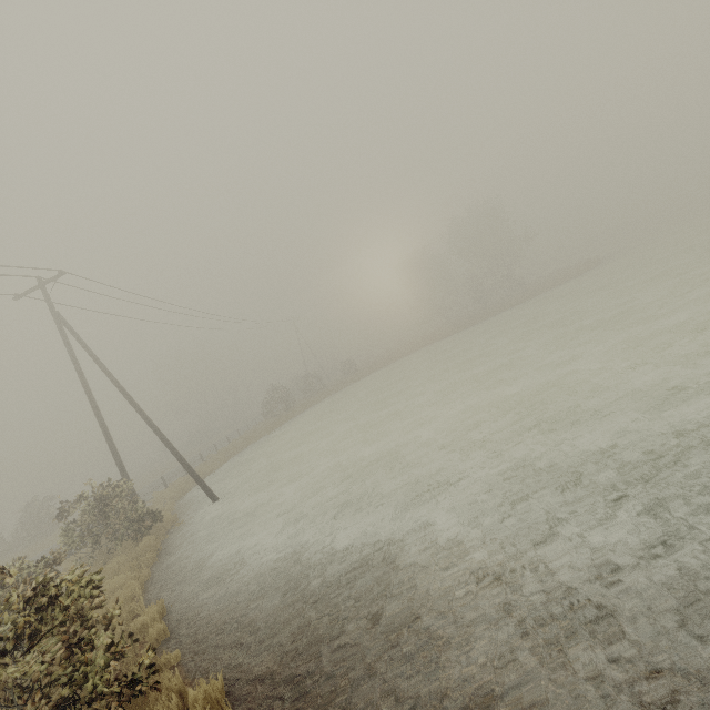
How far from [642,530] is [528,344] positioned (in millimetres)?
15397

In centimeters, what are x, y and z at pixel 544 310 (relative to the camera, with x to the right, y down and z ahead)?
(1455, -346, 2731)

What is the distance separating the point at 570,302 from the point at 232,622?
26987mm

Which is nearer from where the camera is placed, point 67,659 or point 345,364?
point 67,659

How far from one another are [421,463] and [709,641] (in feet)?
22.2

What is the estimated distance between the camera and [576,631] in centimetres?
347

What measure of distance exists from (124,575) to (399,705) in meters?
9.80

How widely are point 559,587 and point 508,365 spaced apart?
13.1 meters

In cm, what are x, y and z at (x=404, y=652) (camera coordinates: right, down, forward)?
(57, 342, 408)

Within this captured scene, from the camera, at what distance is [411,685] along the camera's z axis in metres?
3.68

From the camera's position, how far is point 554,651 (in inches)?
133

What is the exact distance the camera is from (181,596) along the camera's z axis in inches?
320

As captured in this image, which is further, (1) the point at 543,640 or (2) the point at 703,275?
(2) the point at 703,275

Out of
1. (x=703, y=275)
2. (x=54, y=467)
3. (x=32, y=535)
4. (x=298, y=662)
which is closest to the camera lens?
(x=298, y=662)

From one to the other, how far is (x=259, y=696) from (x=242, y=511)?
344 inches

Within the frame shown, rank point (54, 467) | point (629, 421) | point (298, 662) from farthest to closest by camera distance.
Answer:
point (54, 467)
point (629, 421)
point (298, 662)

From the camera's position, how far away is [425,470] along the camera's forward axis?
8.93m

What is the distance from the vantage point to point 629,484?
5.19 meters

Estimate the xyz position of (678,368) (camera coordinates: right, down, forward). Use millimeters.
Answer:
(7522, 323, 8258)

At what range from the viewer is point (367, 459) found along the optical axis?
12.0m

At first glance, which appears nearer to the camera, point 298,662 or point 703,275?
point 298,662

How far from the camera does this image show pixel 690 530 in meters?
4.01

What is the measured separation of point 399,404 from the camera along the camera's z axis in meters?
18.6
